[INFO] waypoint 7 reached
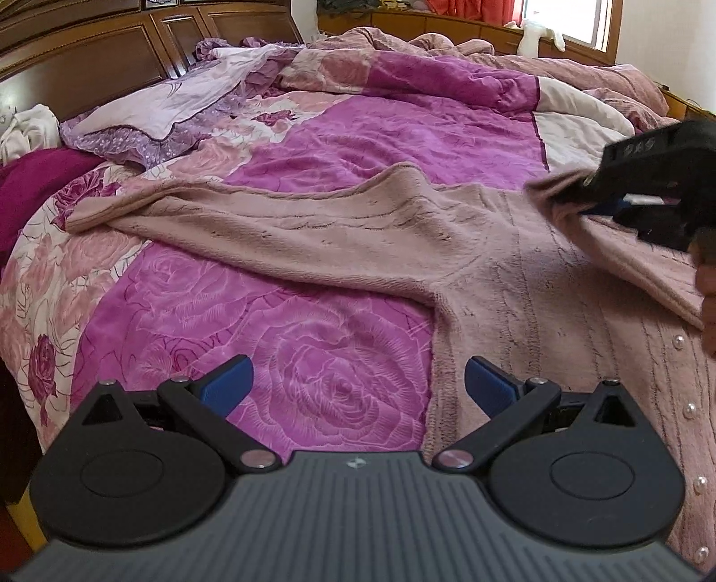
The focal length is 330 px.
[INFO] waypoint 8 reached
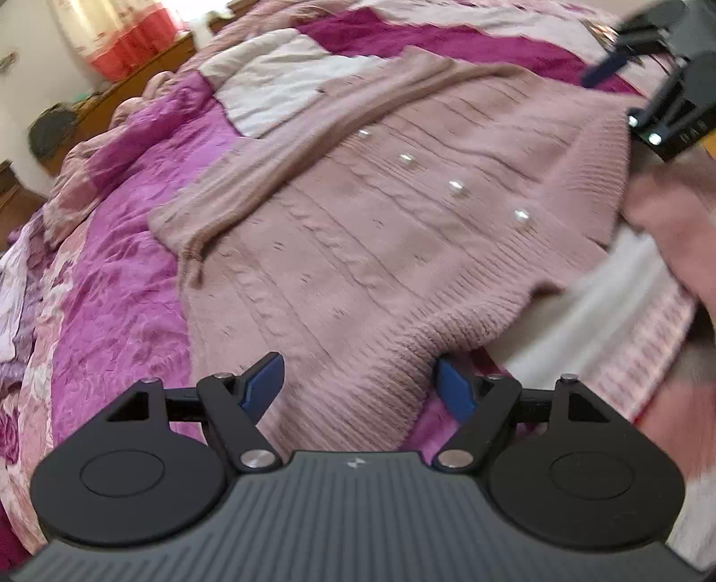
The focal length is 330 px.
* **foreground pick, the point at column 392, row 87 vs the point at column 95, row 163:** the point at column 392, row 87
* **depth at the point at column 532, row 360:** 13.0 centimetres
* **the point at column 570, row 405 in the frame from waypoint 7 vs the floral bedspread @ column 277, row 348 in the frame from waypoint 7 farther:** the floral bedspread @ column 277, row 348 in the frame from waypoint 7
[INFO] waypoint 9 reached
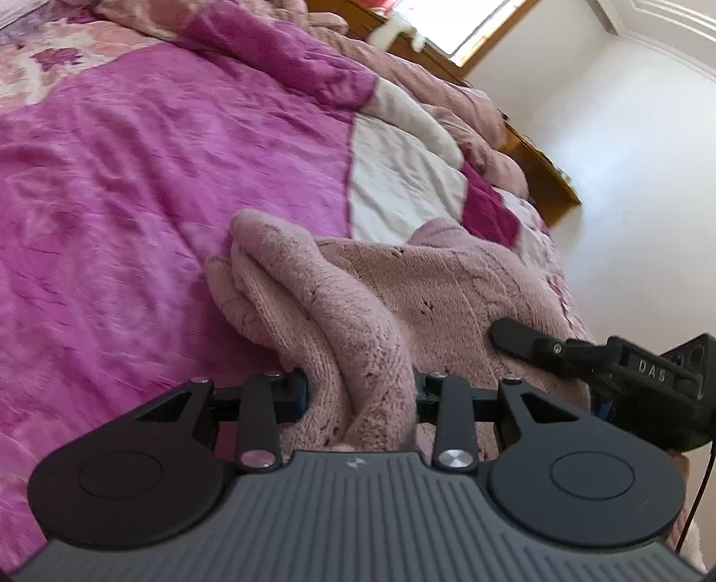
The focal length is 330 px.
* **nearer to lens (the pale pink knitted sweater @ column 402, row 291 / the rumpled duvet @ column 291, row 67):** the pale pink knitted sweater
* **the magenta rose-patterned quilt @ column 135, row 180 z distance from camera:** 22.0 centimetres
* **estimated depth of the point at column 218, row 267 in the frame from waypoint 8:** 27.7 centimetres
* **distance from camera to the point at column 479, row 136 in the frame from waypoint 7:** 52.7 centimetres
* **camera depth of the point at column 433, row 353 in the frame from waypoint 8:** 13.2 centimetres
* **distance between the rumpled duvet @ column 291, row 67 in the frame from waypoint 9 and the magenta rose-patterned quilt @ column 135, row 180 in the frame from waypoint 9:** 41.6 centimetres
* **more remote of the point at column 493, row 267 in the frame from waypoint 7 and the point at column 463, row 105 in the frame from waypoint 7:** the point at column 463, row 105 in the frame from waypoint 7
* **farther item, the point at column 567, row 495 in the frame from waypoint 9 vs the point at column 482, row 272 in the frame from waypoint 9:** the point at column 482, row 272 in the frame from waypoint 9
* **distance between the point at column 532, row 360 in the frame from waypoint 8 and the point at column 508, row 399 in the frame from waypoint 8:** 5.9 centimetres
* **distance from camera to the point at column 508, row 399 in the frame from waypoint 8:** 8.3 centimetres
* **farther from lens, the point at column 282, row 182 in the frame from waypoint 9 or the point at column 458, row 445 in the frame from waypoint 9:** the point at column 282, row 182 in the frame from waypoint 9
